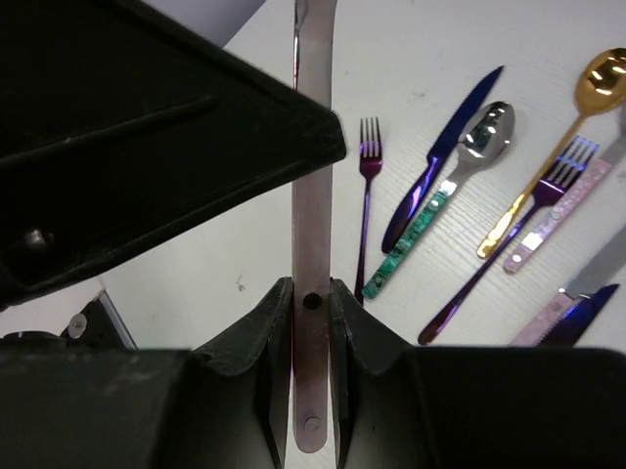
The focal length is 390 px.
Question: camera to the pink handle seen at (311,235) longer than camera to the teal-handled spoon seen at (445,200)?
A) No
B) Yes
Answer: A

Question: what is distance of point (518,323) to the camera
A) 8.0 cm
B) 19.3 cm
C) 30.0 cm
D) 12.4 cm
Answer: C

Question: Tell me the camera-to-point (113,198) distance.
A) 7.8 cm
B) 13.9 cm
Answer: A

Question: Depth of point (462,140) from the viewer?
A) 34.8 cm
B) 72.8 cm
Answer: A

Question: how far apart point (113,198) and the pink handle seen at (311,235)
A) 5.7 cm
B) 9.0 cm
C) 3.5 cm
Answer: A

